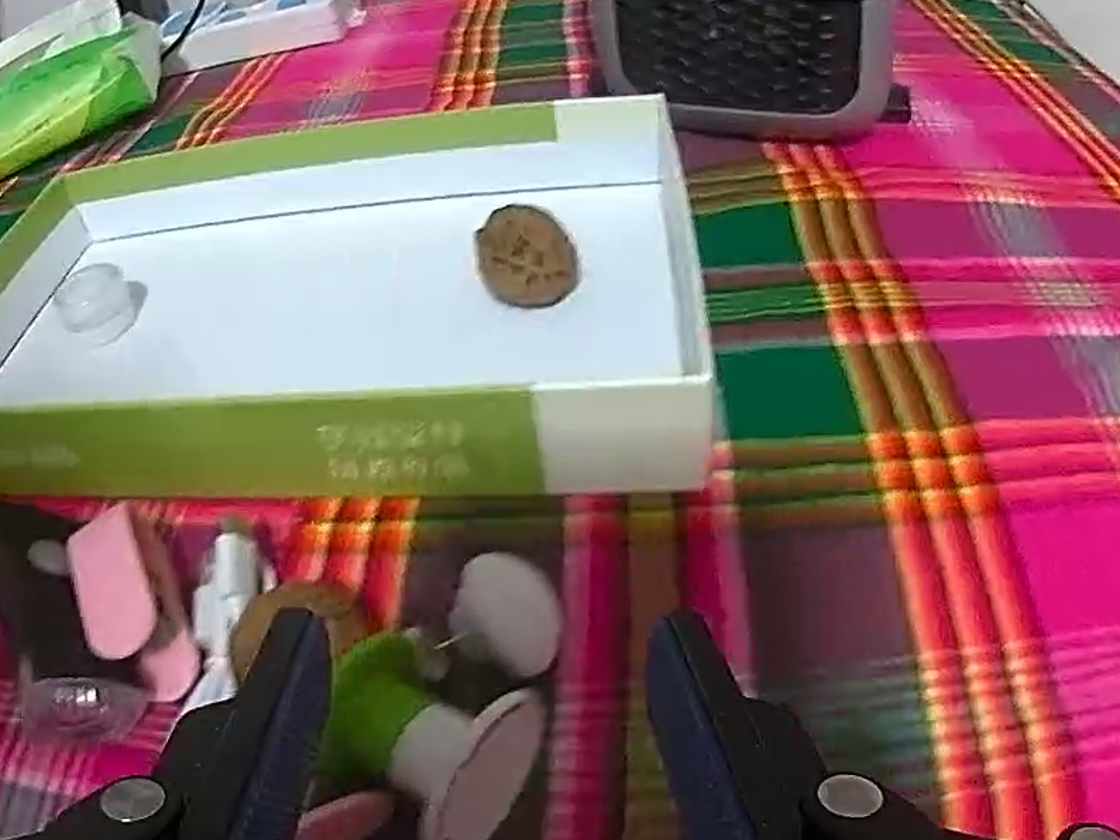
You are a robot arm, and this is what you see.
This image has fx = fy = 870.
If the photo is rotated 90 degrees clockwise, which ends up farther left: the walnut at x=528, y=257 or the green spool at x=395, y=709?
The green spool
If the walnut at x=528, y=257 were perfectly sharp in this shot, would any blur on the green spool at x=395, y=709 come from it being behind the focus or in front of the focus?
In front of the focus
